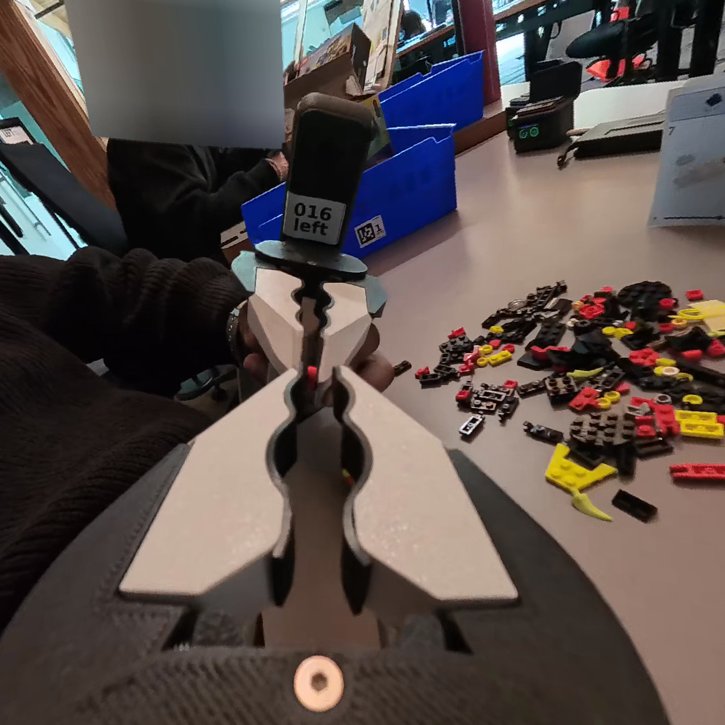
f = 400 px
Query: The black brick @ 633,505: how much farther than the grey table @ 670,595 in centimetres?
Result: Close to 3.3 centimetres.
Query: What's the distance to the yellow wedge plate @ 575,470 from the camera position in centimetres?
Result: Close to 23.0 centimetres.
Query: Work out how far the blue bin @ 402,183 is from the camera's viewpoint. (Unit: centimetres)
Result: Roughly 56.2 centimetres from the viewpoint.
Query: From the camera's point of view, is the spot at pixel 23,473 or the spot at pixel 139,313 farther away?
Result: The spot at pixel 139,313 is farther.
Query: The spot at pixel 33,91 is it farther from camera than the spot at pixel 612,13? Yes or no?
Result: No
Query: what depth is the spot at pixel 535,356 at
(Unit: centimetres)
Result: The depth is 31.2 centimetres.
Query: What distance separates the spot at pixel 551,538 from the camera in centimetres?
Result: Somewhere near 7.4 centimetres.
